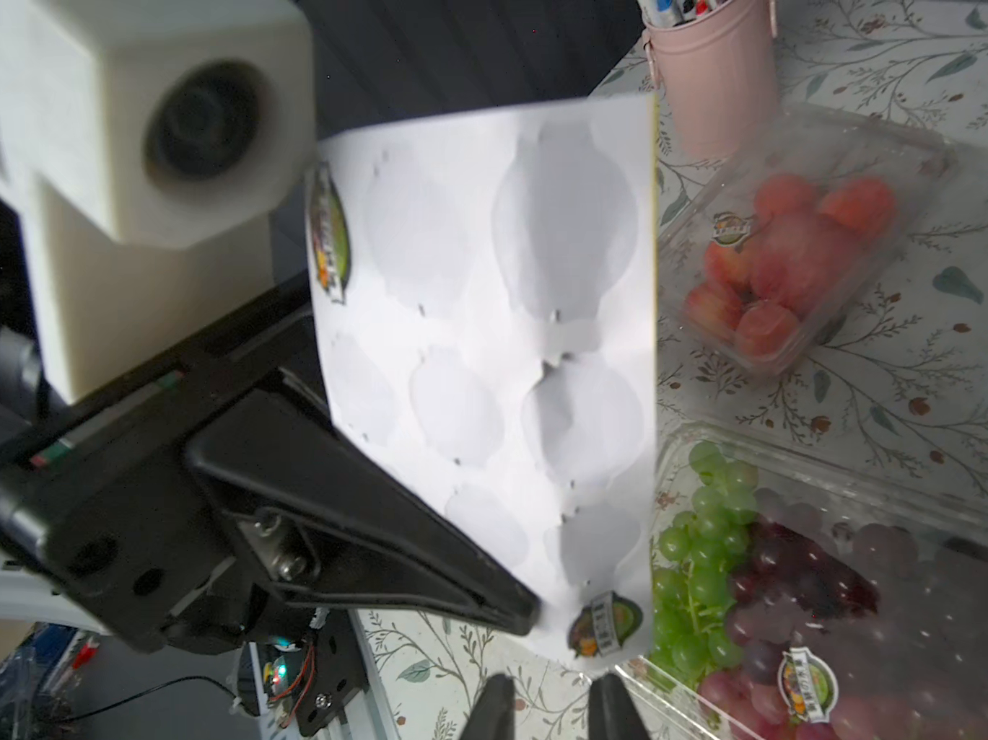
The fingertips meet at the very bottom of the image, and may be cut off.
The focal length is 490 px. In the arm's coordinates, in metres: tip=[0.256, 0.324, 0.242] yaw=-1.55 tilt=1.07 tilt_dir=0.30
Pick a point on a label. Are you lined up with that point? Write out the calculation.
Label: pixel (807, 680)
Going straight down, the gripper lands at: (729, 725)
Offset right in the image ≈ 0.041 m
Offset up in the image ≈ 0.013 m
Image right, in the arm's axes = (cos(yaw), sin(yaw)) = (cos(-1.55), sin(-1.55)) = (0.021, -1.000)
Image up, in the arm's axes = (-sin(yaw), cos(yaw)) = (1.000, 0.021)
Move = offset right × image right + offset up × image up = 0.041 × (0.021, -1.000) + 0.013 × (1.000, 0.021) = (0.014, -0.041) m
New position = tip + move = (0.256, 0.324) + (0.014, -0.041) = (0.270, 0.283) m
Distance to move = √(0.014² + (-0.041)²) = 0.043 m
Lined up (within 0.02 m)? 0.043 ≥ 0.02, so no
